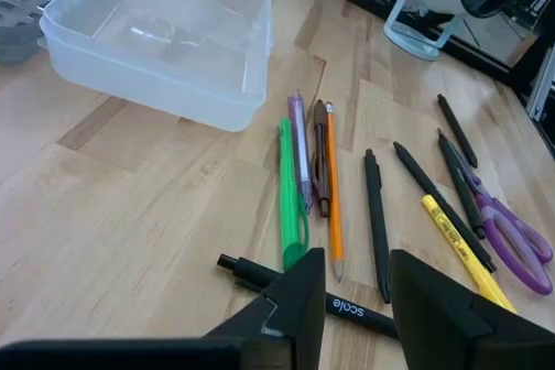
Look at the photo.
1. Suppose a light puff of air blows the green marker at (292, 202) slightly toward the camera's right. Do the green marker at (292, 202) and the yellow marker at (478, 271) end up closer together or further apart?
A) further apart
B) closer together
B)
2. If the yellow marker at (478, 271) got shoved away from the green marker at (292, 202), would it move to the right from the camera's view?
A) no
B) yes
B)
